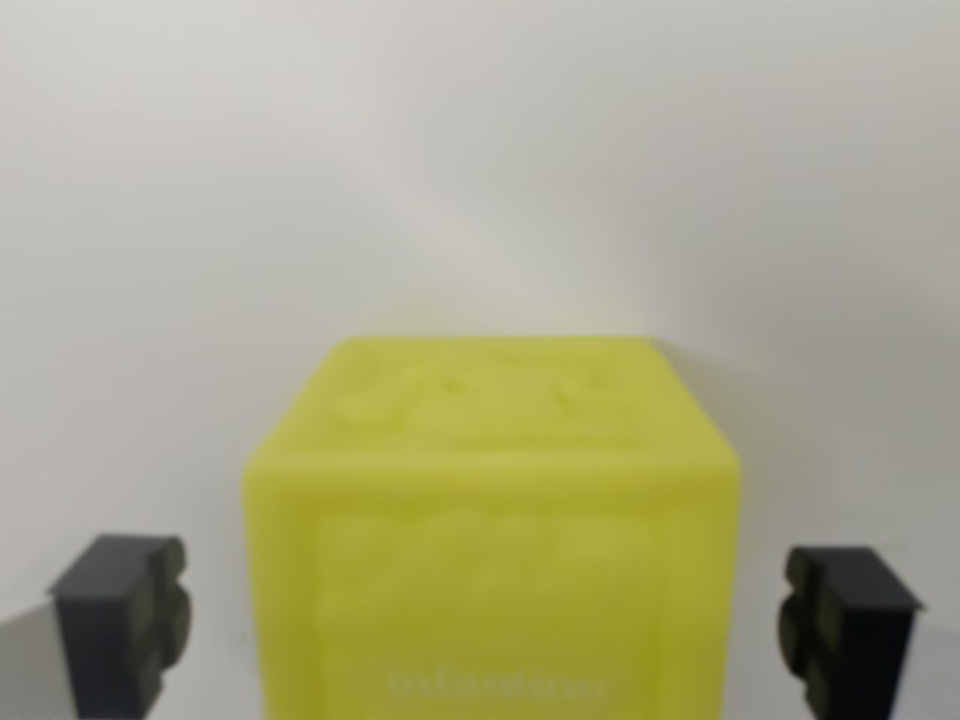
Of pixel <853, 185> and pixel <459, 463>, pixel <853, 185> is lower.
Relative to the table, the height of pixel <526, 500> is 5.2 cm.
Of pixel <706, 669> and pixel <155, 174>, pixel <706, 669> is higher.
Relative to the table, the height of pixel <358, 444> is 4.8 cm.
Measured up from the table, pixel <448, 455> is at 5.1 cm.
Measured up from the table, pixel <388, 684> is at 5.3 cm.
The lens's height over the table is 13.0 cm.
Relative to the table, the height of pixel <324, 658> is 5.3 cm.
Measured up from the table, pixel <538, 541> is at 5.3 cm.
